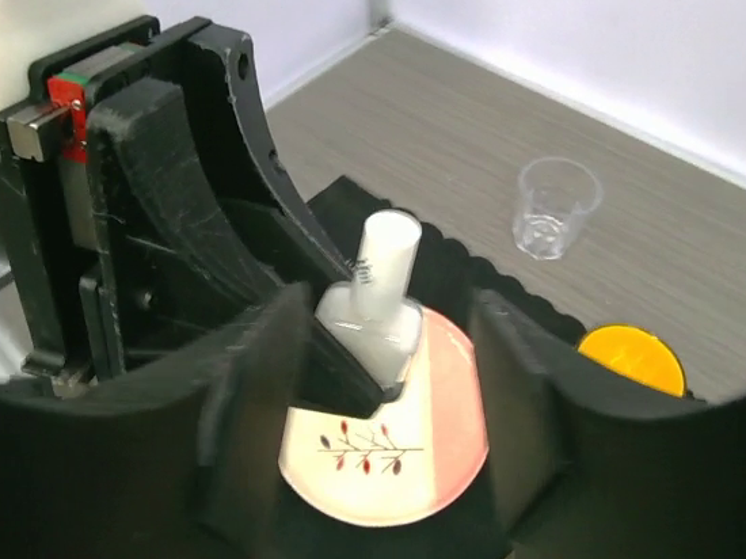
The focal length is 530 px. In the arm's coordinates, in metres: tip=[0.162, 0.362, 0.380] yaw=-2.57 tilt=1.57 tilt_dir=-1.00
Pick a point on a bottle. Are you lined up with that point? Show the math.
Bottle: at (369, 314)
Going straight down, the gripper lands at: (382, 319)
Offset right in the image ≈ -0.003 m
Offset up in the image ≈ 0.002 m
Image right, in the arm's axes = (cos(yaw), sin(yaw)) = (cos(-2.57), sin(-2.57)) = (-0.841, -0.541)
Image up, in the arm's axes = (-sin(yaw), cos(yaw)) = (0.541, -0.841)
Move = offset right × image right + offset up × image up = -0.003 × (-0.841, -0.541) + 0.002 × (0.541, -0.841) = (0.004, 0.000) m
Goal = tip + move = (0.162, 0.362) + (0.004, 0.000) = (0.166, 0.362) m
Length of the move = √(0.004² + 0.000²) = 0.004 m
Lined up (within 0.02 m)? 0.004 < 0.02, so yes
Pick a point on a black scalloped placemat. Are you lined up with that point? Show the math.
Black scalloped placemat: at (463, 533)
Going straight down, the gripper lands at: (382, 319)
Offset right in the image ≈ 0.052 m
Offset up in the image ≈ 0.006 m, after correcting for the viewing angle (in raw pixels, the point is below the landing spot)
Image right, in the arm's axes = (cos(yaw), sin(yaw)) = (cos(-2.57), sin(-2.57)) = (-0.841, -0.541)
Image up, in the arm's axes = (-sin(yaw), cos(yaw)) = (0.541, -0.841)
Move = offset right × image right + offset up × image up = 0.052 × (-0.841, -0.541) + 0.006 × (0.541, -0.841) = (-0.040, -0.033) m
Goal = tip + move = (0.162, 0.362) + (-0.040, -0.033) = (0.122, 0.329) m
Length of the move = √((-0.040)² + (-0.033)²) = 0.052 m
Lined up (within 0.02 m)? 0.052 ≥ 0.02, so no
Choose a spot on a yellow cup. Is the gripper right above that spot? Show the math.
Yellow cup: at (628, 350)
Going straight down, the gripper lands at: (382, 319)
Offset right in the image ≈ 0.205 m
Offset up in the image ≈ 0.140 m, after correcting for the viewing angle (in raw pixels, the point is below the landing spot)
Image right, in the arm's axes = (cos(yaw), sin(yaw)) = (cos(-2.57), sin(-2.57)) = (-0.841, -0.541)
Image up, in the arm's axes = (-sin(yaw), cos(yaw)) = (0.541, -0.841)
Move = offset right × image right + offset up × image up = 0.205 × (-0.841, -0.541) + 0.140 × (0.541, -0.841) = (-0.097, -0.229) m
Goal = tip + move = (0.162, 0.362) + (-0.097, -0.229) = (0.065, 0.133) m
Length of the move = √((-0.097)² + (-0.229)²) = 0.249 m
Lined up (within 0.02 m)? 0.249 ≥ 0.02, so no
